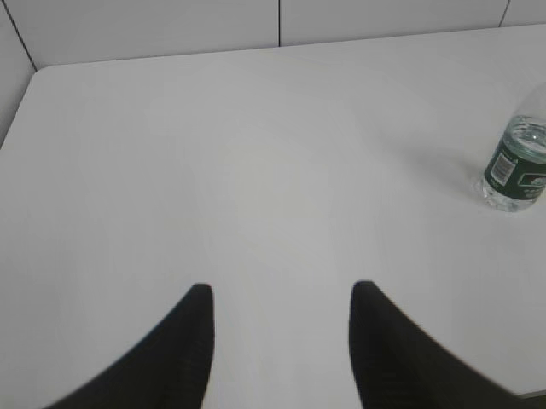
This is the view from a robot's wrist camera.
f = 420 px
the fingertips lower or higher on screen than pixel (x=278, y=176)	lower
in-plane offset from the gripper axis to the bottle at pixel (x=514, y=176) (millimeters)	right: 240, then down: 65
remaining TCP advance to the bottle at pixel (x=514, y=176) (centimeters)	30.7
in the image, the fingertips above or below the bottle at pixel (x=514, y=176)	below
